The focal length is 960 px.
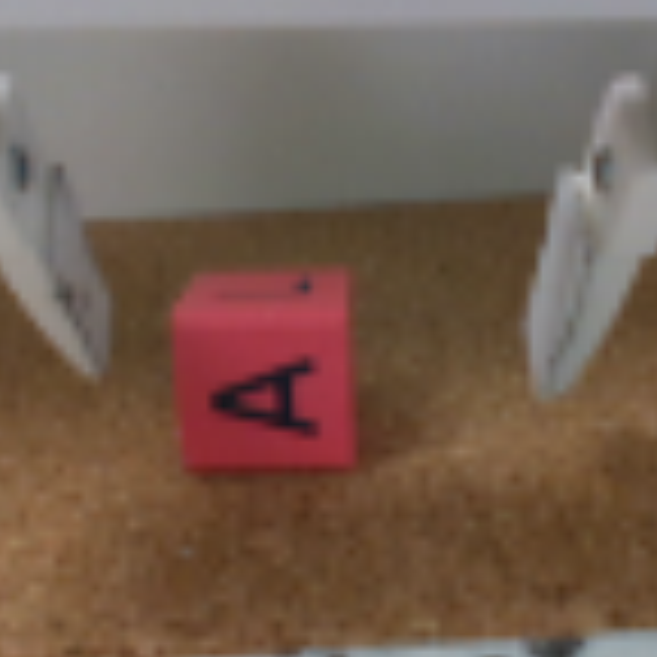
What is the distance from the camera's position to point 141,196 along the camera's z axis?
45.9 cm

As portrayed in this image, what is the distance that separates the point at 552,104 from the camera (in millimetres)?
459

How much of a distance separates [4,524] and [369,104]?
0.312 metres

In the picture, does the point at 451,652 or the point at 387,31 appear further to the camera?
the point at 387,31

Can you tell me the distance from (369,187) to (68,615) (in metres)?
0.333

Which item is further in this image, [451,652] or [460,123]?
[460,123]

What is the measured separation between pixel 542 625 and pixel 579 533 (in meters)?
0.029

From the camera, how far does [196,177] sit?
45.8cm

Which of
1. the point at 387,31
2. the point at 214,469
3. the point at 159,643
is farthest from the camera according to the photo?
the point at 387,31

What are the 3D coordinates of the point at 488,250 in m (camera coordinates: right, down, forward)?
(0.060, -0.029, 0.361)

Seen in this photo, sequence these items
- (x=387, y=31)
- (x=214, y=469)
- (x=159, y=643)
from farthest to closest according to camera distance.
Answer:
1. (x=387, y=31)
2. (x=214, y=469)
3. (x=159, y=643)

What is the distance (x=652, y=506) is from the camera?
0.602ft

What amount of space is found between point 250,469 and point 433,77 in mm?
295

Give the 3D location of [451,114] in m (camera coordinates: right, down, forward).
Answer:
(0.059, -0.102, 0.457)

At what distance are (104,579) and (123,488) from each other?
3.3 cm

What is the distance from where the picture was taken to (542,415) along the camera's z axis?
8.82 inches

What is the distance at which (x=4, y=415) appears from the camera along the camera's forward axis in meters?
0.238

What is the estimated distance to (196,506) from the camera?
7.55 inches

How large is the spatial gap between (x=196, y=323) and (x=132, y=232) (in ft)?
0.766

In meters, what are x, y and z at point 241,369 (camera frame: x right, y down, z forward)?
(-0.017, 0.008, 0.194)

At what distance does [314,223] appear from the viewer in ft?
1.366

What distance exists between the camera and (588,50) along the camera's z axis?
1.483 feet

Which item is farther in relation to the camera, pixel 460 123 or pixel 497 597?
pixel 460 123
